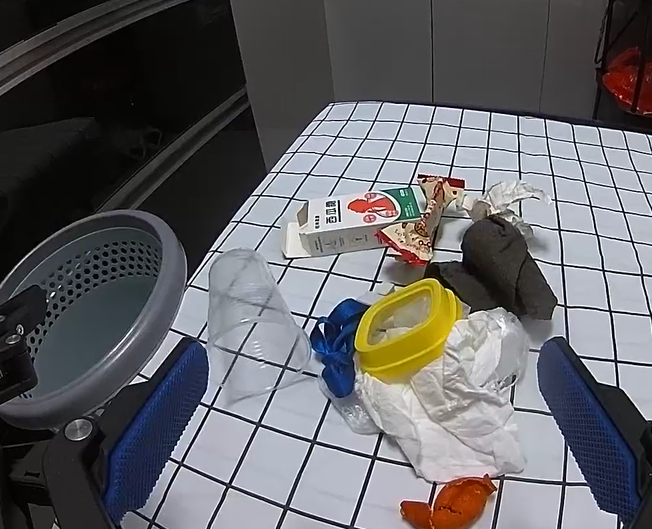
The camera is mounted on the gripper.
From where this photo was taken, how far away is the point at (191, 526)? 21 centimeters
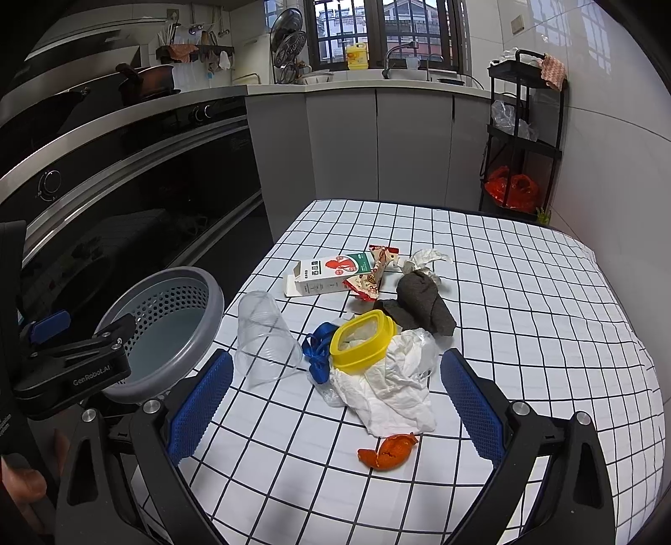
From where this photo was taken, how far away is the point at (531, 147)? 59 centimeters
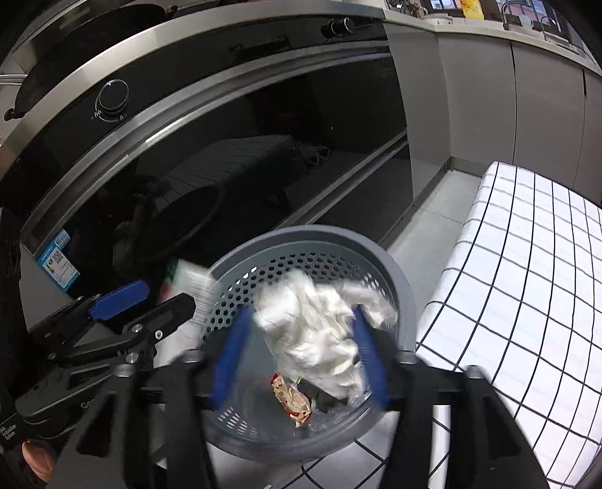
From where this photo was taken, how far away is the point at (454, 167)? 102 centimeters
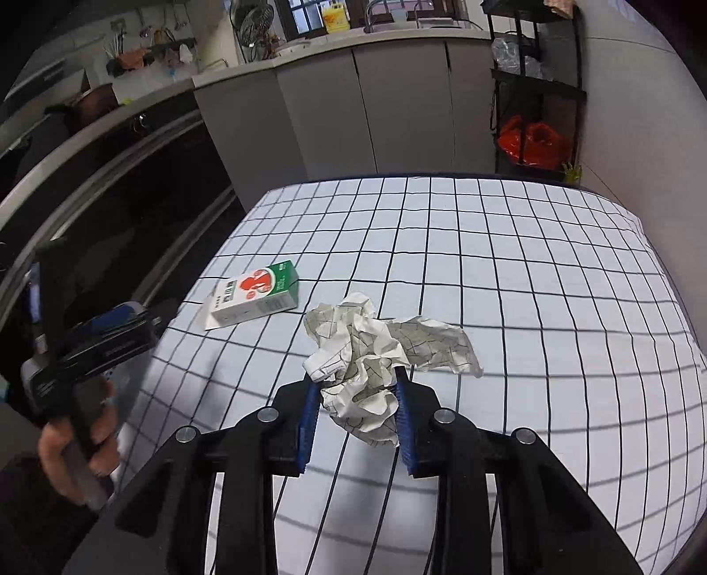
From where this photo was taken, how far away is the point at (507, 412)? 17 centimeters
